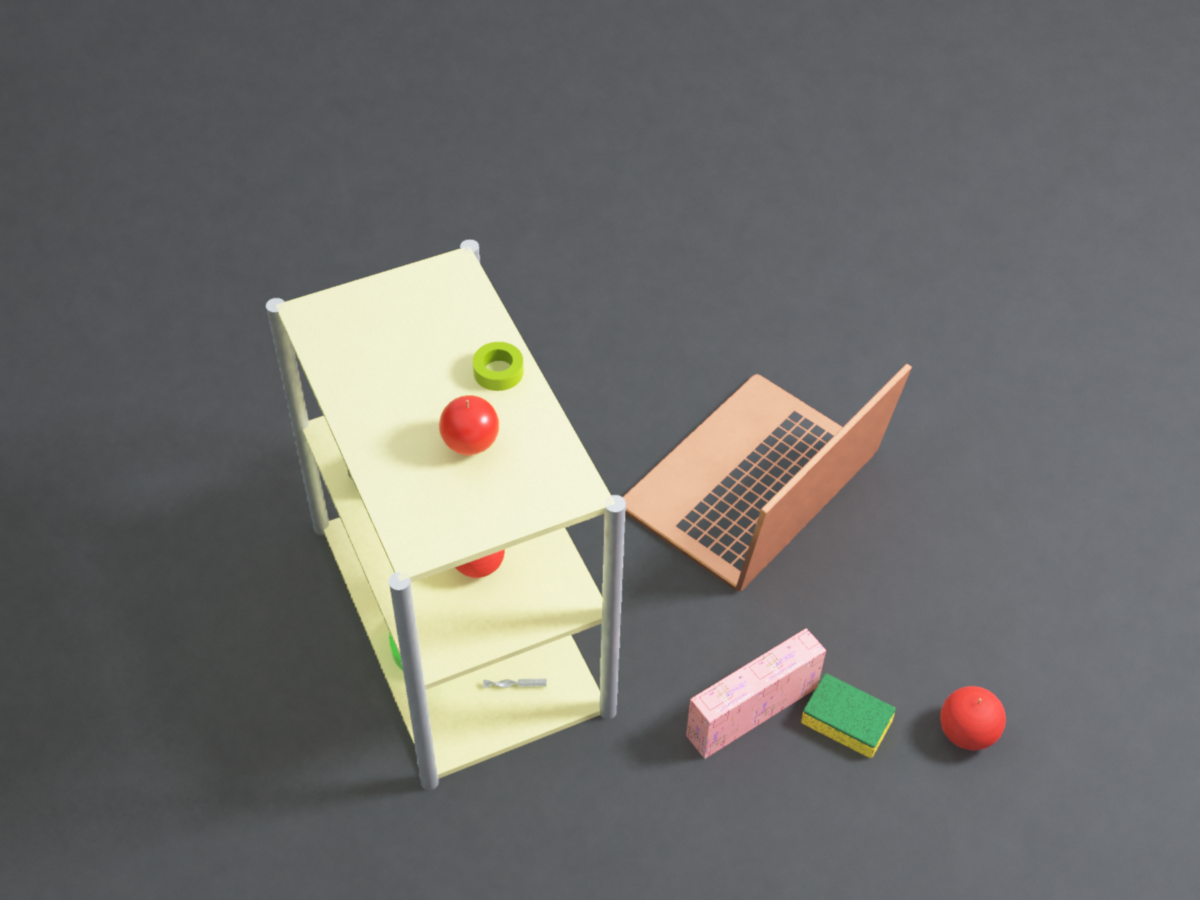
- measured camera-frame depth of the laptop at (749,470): 2.2 m
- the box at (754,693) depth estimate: 1.9 m
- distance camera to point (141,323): 2.4 m
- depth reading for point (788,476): 2.2 m
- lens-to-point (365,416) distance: 1.7 m
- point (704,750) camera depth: 1.9 m
